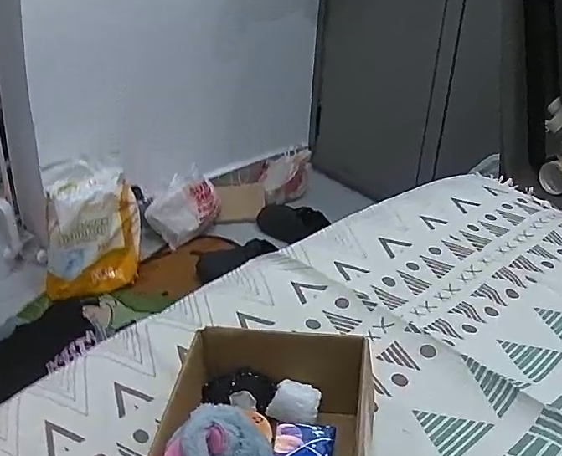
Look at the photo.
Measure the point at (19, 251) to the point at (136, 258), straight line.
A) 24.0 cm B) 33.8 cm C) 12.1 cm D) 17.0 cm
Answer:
B
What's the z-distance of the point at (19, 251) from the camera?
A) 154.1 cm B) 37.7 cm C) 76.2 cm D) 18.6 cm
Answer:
A
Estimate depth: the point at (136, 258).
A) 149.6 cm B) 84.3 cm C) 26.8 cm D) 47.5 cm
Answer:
A
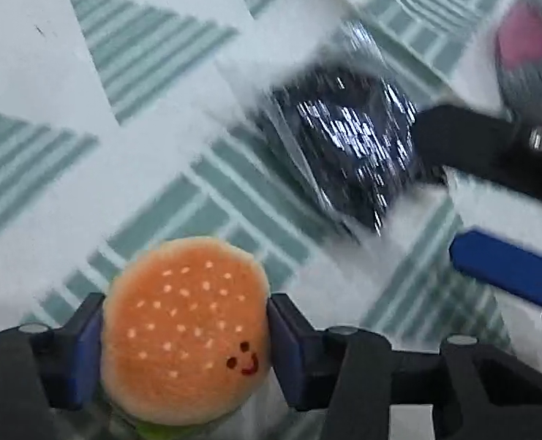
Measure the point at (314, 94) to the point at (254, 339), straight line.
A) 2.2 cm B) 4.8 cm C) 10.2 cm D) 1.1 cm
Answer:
C
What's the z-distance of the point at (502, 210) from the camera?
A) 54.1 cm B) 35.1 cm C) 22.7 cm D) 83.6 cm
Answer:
C
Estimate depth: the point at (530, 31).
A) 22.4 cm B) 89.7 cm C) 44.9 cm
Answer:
A
